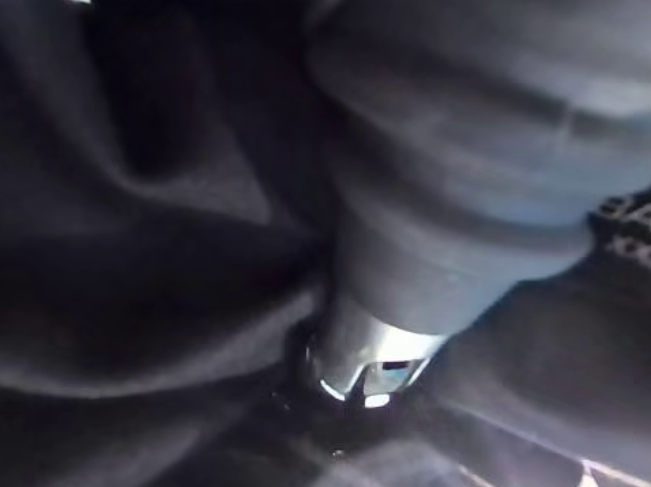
**Tell me how far into the scene the spot at pixel (275, 6) sits, measured from the camera.
1. 1 in 2. 3 in 3. 6 in 4. 2 in**
2

**Tell me how far into the scene the spot at pixel (499, 391) sits, measured from the camera.
1. 4 in 2. 2 in**
1

**Tell me how far into the scene the spot at pixel (493, 404) sits, measured from the camera.
1. 2 in 2. 4 in**
2

**Tell me how far into the scene the spot at pixel (519, 401) sits, measured from the camera.
1. 1 in 2. 2 in 3. 4 in**
3

**Tell me how far into the scene the spot at pixel (540, 221) sits, measured from the camera.
1. 5 in 2. 3 in**
2

**Tell me how far into the scene the spot at pixel (403, 238) sits, measured from the camera.
1. 5 in 2. 2 in 3. 9 in 4. 3 in**
4

**Can you tell if the spot at pixel (416, 106) is more than 1.5 in away from the camera?
1. Yes 2. No**
1

**Distance, the spot at pixel (519, 401) to the spot at pixel (403, 238)?**
2 in

